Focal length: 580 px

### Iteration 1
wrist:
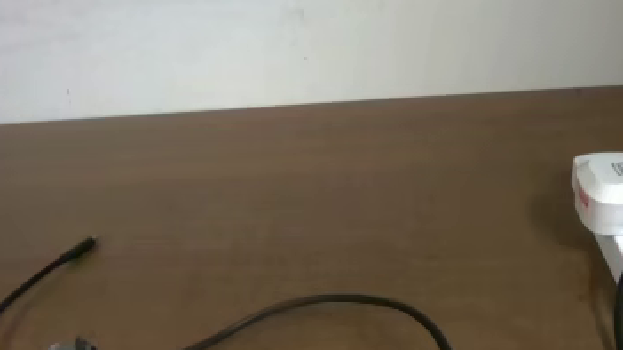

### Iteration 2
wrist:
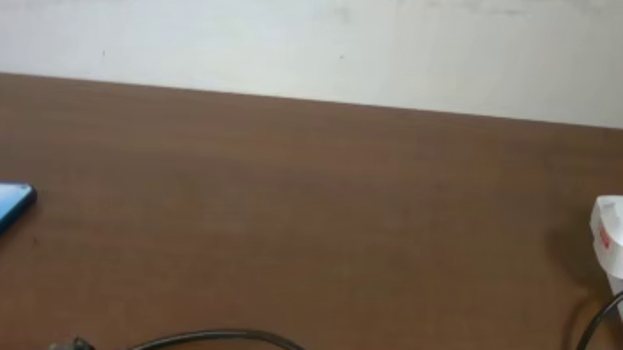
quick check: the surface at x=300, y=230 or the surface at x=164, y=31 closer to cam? Pretty sure it's the surface at x=300, y=230.
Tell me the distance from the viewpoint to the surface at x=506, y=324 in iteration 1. I'd estimate 32.2 centimeters.
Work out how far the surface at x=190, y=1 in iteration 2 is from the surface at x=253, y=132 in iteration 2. Around 16.4 centimeters.
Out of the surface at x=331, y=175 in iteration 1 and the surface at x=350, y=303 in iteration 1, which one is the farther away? The surface at x=331, y=175 in iteration 1 is farther.
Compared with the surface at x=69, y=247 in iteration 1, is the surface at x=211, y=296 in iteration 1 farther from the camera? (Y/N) N
